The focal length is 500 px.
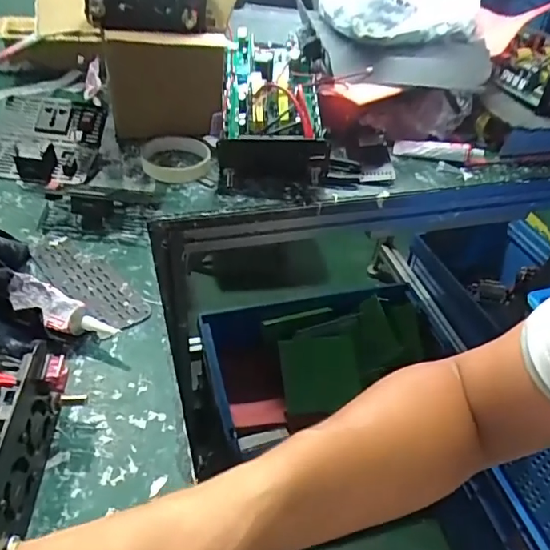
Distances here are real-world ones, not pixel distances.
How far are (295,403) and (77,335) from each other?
0.686 meters

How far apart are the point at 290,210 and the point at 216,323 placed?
538mm

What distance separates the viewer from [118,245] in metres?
0.517

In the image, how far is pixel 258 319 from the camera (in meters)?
1.110

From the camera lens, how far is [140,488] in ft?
1.105

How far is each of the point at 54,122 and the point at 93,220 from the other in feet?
0.602

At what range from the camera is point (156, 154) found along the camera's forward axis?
2.126 feet

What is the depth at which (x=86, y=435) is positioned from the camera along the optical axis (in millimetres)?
361

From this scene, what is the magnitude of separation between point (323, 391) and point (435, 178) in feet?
1.767

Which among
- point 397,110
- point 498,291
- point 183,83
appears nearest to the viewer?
point 183,83

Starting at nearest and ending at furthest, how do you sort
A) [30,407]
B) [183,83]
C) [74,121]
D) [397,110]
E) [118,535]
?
[118,535]
[30,407]
[183,83]
[74,121]
[397,110]

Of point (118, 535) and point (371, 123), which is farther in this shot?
point (371, 123)

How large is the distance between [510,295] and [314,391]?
2.492ft

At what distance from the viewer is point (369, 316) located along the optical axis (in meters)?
1.145

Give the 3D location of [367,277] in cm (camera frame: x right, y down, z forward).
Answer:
(30.6, 0.8, 165.3)

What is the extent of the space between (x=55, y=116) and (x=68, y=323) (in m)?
0.350

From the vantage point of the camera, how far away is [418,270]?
4.768 feet

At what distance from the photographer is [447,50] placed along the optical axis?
75.8 cm

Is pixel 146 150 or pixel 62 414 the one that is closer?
pixel 62 414

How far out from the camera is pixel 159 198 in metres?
0.569

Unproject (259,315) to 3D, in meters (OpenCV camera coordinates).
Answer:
(-0.034, 0.090, 1.113)

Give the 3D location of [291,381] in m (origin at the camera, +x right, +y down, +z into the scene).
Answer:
(0.035, 0.223, 1.040)

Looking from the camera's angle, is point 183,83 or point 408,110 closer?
point 183,83
